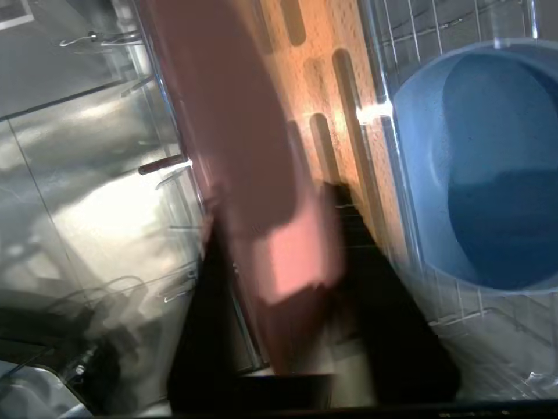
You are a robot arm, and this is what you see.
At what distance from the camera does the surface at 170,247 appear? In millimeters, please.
762 mm
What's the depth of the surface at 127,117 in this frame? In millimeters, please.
690 mm
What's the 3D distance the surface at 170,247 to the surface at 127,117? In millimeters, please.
266 mm
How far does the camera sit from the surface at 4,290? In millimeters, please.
728 mm
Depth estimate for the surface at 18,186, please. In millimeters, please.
690 mm
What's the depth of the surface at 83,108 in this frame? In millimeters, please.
674 mm
